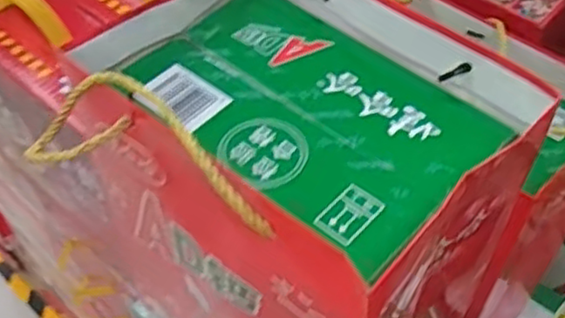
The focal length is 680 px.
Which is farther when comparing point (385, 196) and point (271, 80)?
point (271, 80)

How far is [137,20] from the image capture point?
428 mm

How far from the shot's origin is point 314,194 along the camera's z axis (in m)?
0.36

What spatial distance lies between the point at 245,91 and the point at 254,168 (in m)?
0.06

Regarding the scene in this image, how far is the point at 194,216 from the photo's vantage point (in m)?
0.39

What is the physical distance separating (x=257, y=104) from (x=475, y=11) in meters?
0.35

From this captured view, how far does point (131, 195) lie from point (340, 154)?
0.484 ft

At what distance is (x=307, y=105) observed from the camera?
1.321ft

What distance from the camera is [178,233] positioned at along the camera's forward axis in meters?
0.42

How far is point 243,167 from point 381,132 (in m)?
0.08

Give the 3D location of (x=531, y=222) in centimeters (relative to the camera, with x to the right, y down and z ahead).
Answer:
(22.5, 5.9, 61.2)

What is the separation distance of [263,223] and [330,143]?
7.8 cm

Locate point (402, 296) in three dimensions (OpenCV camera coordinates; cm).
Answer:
(6.9, 8.0, 38.5)

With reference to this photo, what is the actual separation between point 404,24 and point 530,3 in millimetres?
293

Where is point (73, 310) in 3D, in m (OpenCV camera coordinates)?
(-0.437, 0.318, 1.383)

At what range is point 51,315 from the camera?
1507 millimetres

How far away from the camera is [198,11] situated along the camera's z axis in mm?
466

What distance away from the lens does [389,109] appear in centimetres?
40.3

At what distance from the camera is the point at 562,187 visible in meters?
0.59
